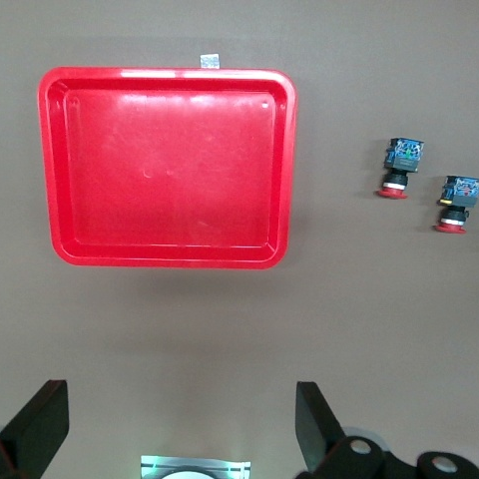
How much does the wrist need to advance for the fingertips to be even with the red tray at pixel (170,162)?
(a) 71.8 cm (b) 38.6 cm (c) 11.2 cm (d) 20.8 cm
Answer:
(b) 38.6 cm
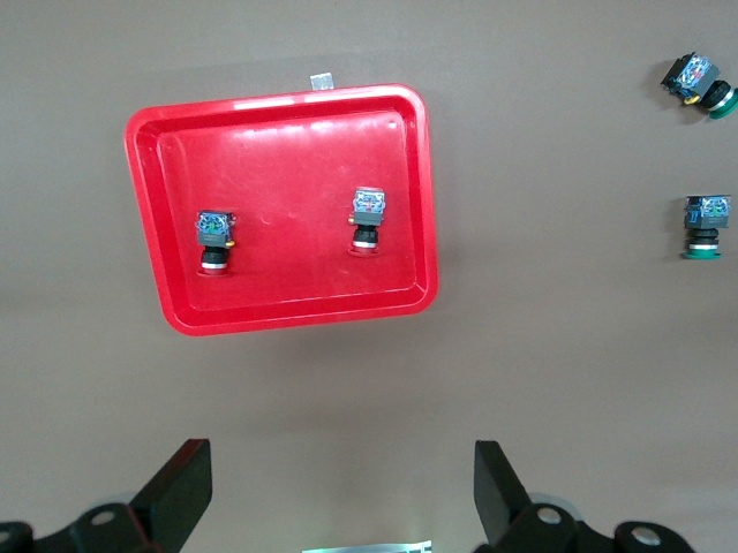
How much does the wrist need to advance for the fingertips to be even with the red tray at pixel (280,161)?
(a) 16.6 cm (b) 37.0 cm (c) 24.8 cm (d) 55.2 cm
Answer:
(b) 37.0 cm
